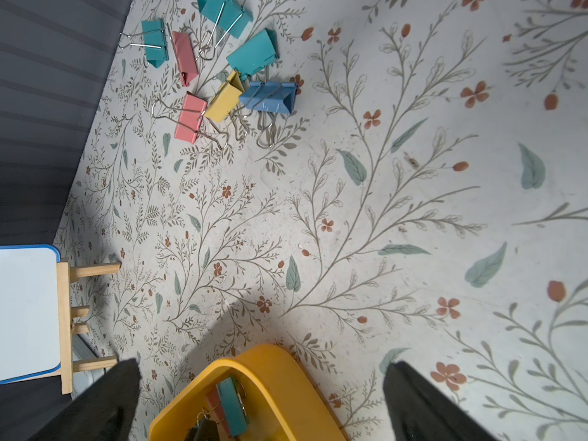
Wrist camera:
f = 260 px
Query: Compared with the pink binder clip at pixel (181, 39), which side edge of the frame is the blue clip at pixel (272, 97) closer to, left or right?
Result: Right
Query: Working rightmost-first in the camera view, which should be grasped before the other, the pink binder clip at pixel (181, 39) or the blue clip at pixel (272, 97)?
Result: The blue clip
